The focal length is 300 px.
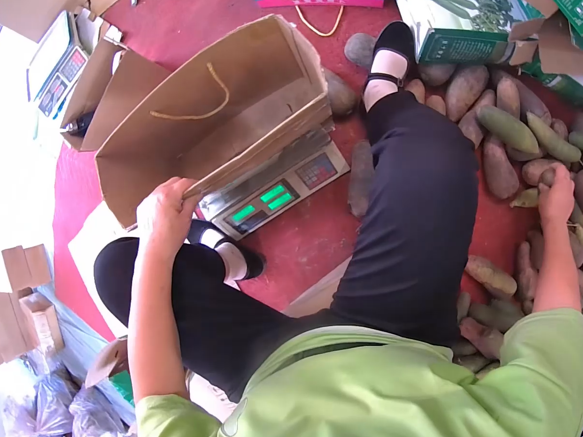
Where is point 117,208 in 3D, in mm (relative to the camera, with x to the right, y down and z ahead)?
(-274, -13, 406)

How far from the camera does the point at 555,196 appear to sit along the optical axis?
35.2cm

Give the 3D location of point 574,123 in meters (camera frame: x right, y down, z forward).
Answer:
(0.771, -0.265, 0.501)

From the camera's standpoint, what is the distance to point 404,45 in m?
0.53

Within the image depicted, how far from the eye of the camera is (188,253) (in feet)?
1.85

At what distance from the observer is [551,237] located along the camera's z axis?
33.2 centimetres

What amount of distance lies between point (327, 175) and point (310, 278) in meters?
0.27

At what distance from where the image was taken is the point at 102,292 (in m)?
0.35

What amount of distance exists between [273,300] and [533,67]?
36.15 inches

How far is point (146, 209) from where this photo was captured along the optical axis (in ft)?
1.16

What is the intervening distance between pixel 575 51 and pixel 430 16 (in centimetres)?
42.0

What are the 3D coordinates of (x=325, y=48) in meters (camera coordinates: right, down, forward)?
(0.074, -0.423, 0.649)

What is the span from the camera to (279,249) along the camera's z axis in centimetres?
74.9

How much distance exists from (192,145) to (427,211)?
52.9 centimetres

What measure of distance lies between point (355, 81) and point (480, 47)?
1.007 feet

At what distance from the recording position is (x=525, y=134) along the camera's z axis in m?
0.48

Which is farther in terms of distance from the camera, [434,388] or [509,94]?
[509,94]

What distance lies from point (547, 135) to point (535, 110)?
6.9 cm

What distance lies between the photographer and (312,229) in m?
0.72
